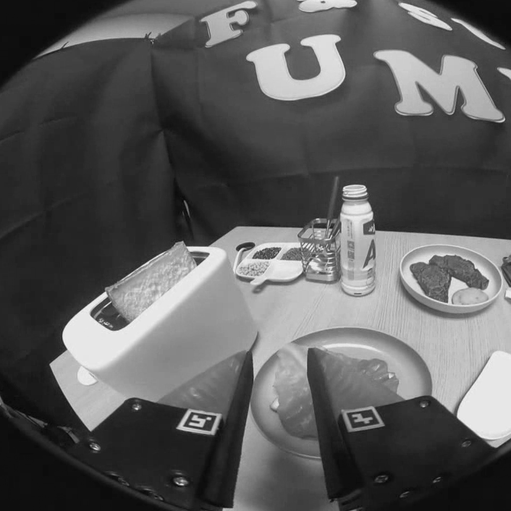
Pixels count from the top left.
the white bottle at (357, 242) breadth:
57 mm
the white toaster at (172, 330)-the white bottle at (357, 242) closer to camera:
The white toaster
